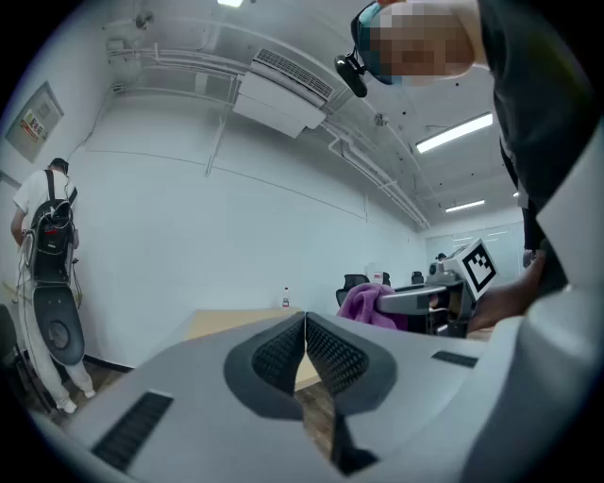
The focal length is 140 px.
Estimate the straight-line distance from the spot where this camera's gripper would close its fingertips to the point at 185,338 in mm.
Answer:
893

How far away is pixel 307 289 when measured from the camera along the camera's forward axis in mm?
1660

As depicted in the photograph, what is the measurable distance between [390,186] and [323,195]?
4.914 feet

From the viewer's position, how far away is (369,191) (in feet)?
9.127

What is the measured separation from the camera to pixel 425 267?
155.35 inches

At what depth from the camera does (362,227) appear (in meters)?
2.434

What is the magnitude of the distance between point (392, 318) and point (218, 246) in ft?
4.564

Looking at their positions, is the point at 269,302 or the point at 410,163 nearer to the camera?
the point at 269,302

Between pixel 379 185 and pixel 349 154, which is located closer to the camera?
pixel 349 154

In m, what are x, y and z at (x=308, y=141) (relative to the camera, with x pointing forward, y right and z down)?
(2.053, 0.103, -1.653)

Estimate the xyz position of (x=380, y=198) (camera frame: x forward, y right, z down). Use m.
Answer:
(3.042, 1.865, -1.017)

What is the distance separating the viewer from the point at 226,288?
1.207 metres

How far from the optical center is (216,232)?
1.231 metres

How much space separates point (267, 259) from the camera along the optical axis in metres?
1.460

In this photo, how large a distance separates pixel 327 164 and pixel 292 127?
900 mm

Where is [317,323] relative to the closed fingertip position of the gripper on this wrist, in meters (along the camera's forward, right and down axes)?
(-0.020, 0.003, 0.003)

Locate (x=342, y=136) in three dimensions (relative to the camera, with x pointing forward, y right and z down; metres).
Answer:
(1.597, 0.532, -1.395)

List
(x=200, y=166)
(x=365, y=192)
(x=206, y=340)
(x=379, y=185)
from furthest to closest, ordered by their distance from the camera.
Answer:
(x=365, y=192), (x=379, y=185), (x=200, y=166), (x=206, y=340)

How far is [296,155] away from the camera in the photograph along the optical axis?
6.152 ft

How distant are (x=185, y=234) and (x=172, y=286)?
476 mm

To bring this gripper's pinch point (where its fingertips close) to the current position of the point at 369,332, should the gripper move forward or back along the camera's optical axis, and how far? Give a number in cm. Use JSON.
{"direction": "back", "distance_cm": 3.8}

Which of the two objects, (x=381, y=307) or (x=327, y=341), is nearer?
(x=327, y=341)

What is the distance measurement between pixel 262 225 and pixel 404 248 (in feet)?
12.514

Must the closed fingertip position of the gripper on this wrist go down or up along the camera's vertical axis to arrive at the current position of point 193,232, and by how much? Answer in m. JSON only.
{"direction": "up", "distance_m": 0.135}

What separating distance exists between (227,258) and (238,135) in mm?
1508

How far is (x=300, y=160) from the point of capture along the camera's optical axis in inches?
74.64

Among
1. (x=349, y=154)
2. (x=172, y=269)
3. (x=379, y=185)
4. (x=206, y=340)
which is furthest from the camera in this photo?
(x=379, y=185)
